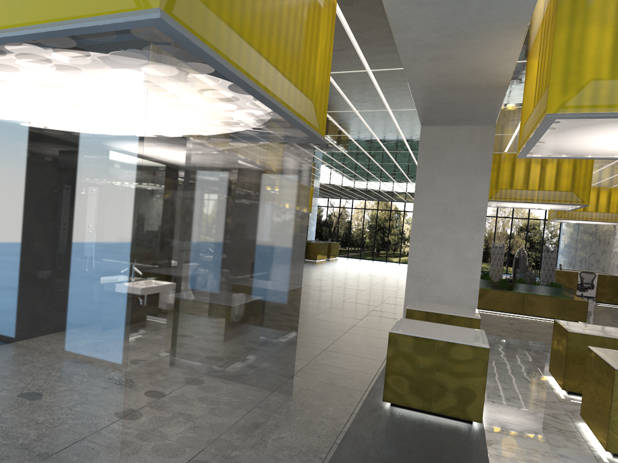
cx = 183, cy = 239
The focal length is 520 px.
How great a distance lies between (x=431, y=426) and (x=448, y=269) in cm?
664

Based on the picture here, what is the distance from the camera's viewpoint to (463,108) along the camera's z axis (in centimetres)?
1090

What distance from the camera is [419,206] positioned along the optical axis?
509 inches

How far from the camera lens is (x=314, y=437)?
20.7 feet

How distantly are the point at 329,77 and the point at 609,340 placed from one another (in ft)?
21.7

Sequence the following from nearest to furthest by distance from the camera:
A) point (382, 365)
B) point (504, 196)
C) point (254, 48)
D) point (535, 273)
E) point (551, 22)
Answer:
point (254, 48), point (551, 22), point (382, 365), point (504, 196), point (535, 273)

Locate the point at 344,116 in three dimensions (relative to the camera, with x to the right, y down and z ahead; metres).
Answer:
(4.65, -3.57, 14.88)

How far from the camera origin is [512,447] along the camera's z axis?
6.53 metres

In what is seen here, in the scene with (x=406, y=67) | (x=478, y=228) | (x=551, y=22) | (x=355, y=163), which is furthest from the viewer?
(x=355, y=163)

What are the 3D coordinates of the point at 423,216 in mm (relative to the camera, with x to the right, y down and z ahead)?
(5989, -581, 12874)

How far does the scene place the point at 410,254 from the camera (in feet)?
42.7

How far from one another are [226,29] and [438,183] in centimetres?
1025

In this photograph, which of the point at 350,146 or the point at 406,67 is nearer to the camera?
the point at 406,67

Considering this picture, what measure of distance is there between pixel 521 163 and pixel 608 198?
11858 mm

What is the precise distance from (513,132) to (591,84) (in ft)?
34.6

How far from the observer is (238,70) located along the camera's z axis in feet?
15.2

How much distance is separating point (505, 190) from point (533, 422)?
13.8 m

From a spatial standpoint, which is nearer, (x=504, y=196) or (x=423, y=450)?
(x=423, y=450)

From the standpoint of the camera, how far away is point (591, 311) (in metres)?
22.4

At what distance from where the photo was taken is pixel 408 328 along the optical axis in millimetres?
7899

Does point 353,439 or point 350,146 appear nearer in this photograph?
point 353,439

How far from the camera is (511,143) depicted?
16953mm

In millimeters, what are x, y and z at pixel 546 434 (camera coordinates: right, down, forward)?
(4985, 2689, 7094)
